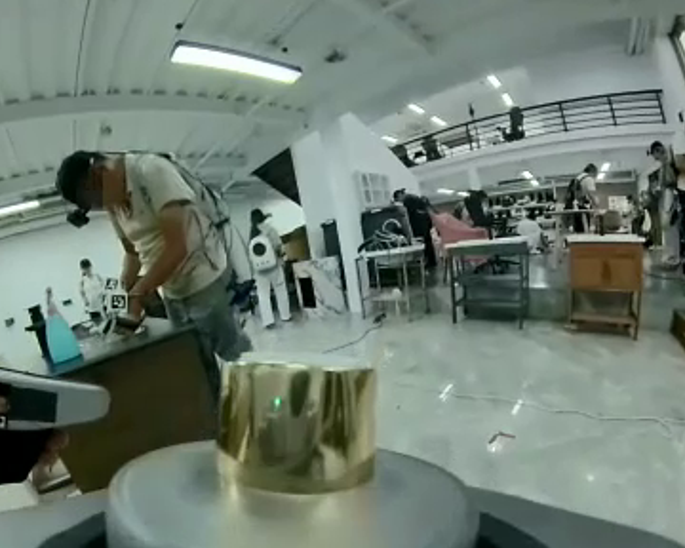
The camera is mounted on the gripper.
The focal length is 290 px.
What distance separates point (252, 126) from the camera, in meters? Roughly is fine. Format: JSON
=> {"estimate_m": 3.85}
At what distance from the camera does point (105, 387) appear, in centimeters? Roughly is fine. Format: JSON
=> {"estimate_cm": 53}
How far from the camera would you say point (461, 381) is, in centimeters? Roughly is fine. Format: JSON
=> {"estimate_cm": 163}
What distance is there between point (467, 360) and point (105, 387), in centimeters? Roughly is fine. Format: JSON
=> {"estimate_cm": 205}
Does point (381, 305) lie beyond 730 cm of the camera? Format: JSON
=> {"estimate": false}
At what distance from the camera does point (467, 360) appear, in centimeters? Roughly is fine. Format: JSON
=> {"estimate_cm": 191}
